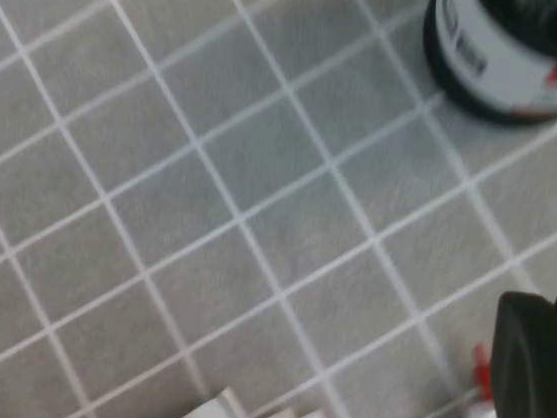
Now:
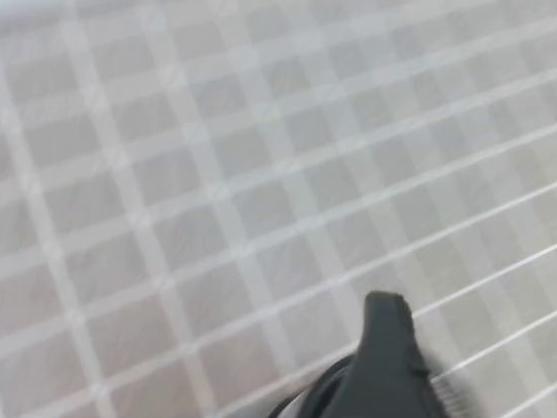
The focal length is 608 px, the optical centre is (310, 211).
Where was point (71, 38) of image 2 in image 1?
out of view
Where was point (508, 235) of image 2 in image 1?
out of view
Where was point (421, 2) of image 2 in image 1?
out of view
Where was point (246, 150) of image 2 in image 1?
out of view
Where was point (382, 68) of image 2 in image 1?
out of view
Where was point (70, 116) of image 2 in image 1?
out of view
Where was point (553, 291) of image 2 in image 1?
out of view
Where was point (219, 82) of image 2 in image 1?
out of view
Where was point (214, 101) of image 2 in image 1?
out of view
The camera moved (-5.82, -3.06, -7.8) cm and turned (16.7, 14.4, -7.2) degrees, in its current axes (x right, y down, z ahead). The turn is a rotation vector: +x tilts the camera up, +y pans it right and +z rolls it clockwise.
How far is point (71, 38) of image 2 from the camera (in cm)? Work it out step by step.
In image 1: out of view, so can't triangulate
Estimated depth ≈ 37.1 cm
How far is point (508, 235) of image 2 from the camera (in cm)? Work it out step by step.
In image 1: out of view, so can't triangulate
Estimated depth ≈ 40.9 cm
